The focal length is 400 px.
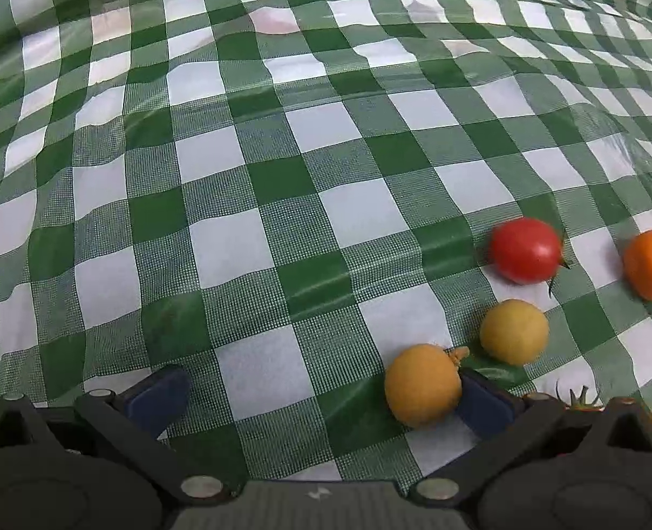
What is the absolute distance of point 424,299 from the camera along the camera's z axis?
0.165m

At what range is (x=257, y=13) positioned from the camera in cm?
25.3

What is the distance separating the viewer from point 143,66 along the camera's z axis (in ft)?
0.743

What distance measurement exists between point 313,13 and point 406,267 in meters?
0.211

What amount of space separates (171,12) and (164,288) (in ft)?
0.786

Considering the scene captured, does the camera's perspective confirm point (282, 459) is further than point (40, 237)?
No

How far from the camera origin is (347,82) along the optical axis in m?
0.222

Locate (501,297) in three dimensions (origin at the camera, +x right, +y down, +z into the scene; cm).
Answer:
(7.8, 1.4, 16.7)

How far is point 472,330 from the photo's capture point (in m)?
0.159

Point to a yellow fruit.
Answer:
(422,384)

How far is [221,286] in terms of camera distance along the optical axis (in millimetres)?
162

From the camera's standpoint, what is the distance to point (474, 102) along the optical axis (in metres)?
0.222

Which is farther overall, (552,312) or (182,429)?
(552,312)

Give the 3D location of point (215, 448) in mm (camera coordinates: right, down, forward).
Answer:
(-41, 68, 134)

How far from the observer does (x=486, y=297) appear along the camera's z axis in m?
0.166

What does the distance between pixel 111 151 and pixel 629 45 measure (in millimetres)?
496

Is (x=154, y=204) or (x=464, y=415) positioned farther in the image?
(x=154, y=204)

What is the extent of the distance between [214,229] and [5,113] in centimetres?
21.9
